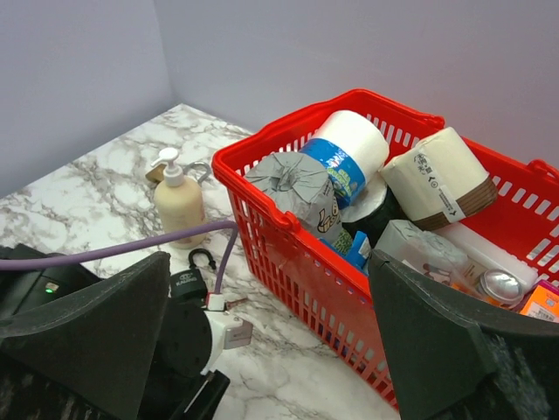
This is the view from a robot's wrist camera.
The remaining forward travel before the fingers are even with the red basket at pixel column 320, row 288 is 11.0 cm.
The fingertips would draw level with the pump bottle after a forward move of 29.1 cm.
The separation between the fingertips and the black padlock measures 42.4 cm.
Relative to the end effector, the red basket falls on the right.
